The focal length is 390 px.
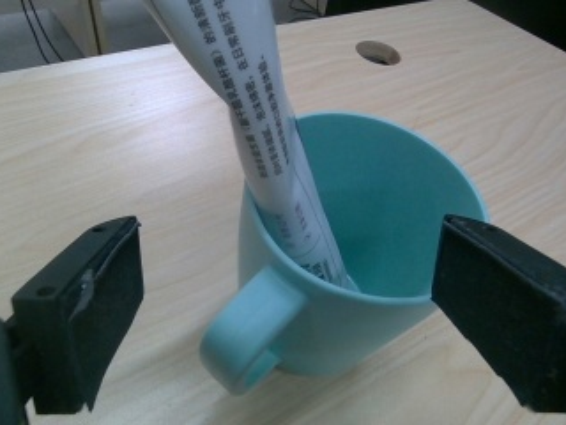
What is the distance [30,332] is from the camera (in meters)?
0.060

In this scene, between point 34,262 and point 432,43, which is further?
point 432,43

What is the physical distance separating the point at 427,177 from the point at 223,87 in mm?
106

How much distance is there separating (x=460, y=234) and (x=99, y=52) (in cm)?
155.0

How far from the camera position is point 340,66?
39.1 cm

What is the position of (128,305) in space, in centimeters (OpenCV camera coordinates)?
(-3.5, 2.1, 8.5)

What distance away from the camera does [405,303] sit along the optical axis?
0.334ft

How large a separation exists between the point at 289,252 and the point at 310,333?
0.030 metres

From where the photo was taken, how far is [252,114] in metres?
0.088

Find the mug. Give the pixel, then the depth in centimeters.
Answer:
[370, 266], 20.1 centimeters

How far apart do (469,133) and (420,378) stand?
0.237m

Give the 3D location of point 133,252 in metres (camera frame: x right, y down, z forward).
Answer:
(-0.035, 0.009, 0.088)

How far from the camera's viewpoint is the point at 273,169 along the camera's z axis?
10.1 cm

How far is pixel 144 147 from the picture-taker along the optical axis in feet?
0.885

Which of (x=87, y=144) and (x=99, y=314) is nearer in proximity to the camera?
(x=99, y=314)

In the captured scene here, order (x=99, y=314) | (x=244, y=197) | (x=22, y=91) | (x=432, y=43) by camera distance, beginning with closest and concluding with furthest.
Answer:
(x=99, y=314) → (x=244, y=197) → (x=22, y=91) → (x=432, y=43)

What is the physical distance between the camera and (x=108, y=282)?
0.247ft

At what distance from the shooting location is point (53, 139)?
10.19 inches
